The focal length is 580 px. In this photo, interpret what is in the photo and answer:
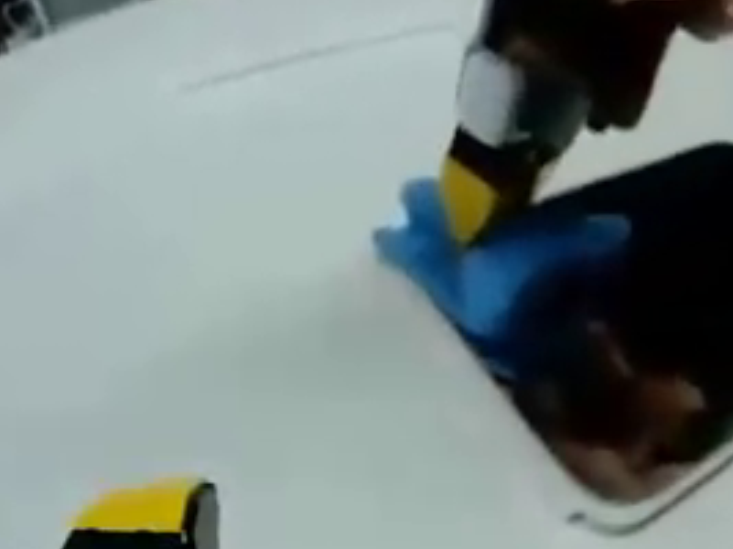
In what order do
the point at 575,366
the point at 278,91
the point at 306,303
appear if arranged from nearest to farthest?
the point at 575,366 → the point at 306,303 → the point at 278,91

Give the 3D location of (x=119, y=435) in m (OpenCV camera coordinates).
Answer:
(-0.110, 0.068, 0.230)

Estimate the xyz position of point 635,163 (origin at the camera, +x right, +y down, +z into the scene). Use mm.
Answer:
(161, -68, 322)

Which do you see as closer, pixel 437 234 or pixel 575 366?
pixel 575 366

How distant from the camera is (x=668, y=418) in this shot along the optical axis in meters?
0.184

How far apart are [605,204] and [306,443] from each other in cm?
19.3

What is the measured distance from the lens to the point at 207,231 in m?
0.335

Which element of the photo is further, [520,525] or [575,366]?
[575,366]

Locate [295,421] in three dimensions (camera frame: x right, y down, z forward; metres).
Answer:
(-0.030, 0.056, 0.223)

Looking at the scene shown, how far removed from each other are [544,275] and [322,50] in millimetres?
425

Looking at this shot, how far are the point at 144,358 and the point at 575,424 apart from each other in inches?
7.62

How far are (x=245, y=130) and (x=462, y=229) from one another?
0.836 ft

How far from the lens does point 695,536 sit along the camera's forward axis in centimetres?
15.2

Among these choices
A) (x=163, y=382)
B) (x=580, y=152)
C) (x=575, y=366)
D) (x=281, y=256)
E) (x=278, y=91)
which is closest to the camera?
(x=575, y=366)

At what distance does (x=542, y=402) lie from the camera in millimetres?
202

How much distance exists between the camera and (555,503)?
17.6cm

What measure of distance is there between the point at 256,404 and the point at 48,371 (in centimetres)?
12.6

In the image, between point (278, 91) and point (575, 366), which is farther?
point (278, 91)

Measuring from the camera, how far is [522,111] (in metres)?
0.177

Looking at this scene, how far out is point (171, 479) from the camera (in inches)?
8.28

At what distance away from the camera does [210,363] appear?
0.254 meters

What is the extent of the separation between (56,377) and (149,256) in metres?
0.093

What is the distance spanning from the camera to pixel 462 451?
0.199 m
